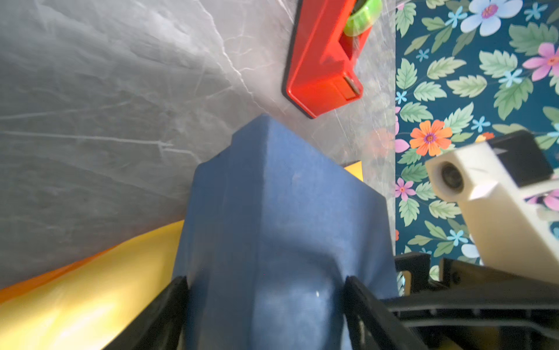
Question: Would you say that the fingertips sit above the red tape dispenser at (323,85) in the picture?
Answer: No

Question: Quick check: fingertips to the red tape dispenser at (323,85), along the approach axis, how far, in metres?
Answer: 0.149 m

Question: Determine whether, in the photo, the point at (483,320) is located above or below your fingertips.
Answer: Below

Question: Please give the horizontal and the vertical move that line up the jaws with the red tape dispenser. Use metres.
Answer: Right 0.052 m, up 0.075 m

